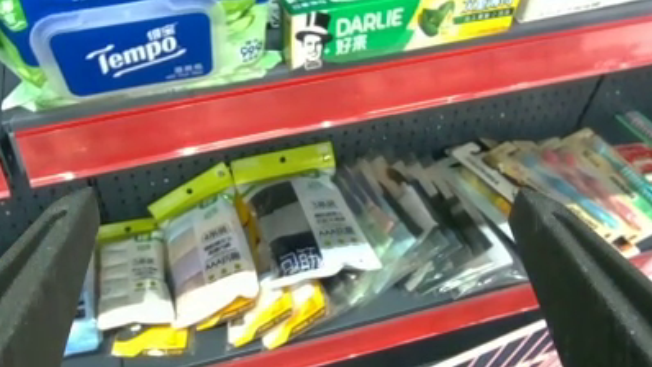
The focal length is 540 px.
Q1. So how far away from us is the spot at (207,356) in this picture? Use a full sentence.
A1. The estimated depth of the spot at (207,356) from the camera is 25in.

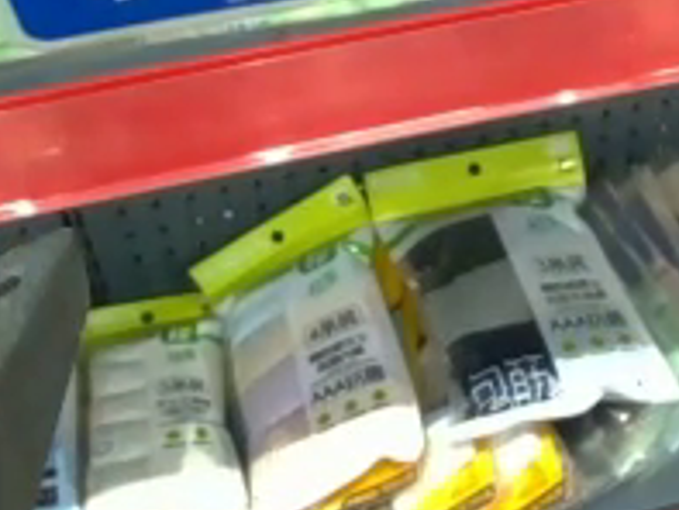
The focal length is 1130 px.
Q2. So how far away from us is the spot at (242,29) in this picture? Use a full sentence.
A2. The estimated depth of the spot at (242,29) from the camera is 14in.

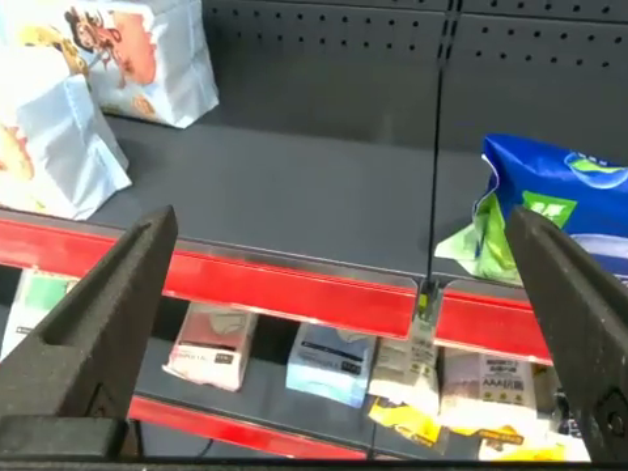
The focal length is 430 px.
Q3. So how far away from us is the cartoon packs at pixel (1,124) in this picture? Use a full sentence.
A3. The estimated depth of the cartoon packs at pixel (1,124) from the camera is 9in.

